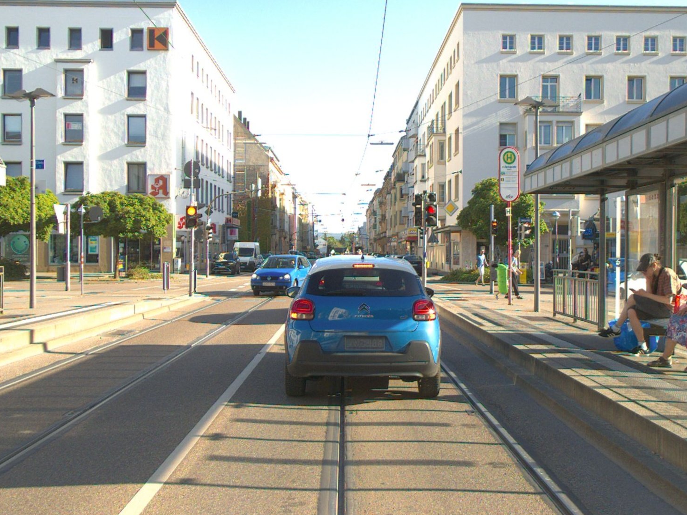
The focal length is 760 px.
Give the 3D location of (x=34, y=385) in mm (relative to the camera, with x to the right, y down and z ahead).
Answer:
(-3620, 1432, 8994)

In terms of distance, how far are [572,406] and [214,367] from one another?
5.05 m

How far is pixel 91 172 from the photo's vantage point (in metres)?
52.3

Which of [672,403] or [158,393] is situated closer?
[672,403]

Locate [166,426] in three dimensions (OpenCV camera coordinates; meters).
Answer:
(-1.57, 1.43, 6.78)

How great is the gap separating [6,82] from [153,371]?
49.2 metres

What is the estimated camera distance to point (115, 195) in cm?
4402

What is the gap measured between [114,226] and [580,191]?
3407cm

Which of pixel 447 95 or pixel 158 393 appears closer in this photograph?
pixel 158 393

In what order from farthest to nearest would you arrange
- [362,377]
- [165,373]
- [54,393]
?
[165,373] → [54,393] → [362,377]

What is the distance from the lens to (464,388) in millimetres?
8813

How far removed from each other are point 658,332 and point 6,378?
8.25m

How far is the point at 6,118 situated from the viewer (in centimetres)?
5262

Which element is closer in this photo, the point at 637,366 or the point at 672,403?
the point at 672,403

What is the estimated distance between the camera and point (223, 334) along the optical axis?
14.5 meters

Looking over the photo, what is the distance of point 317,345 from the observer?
7651 mm

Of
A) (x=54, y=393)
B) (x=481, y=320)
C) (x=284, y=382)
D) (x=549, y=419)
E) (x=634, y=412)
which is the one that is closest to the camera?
(x=634, y=412)

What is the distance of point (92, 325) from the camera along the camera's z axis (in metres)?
14.5

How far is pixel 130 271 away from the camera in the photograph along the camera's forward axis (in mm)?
45750

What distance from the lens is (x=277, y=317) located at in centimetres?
1835

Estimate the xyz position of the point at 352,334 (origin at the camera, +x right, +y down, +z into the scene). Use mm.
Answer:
(97, 757, 7748)

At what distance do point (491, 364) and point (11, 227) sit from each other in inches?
1564

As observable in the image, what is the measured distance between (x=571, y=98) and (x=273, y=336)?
43.6 m
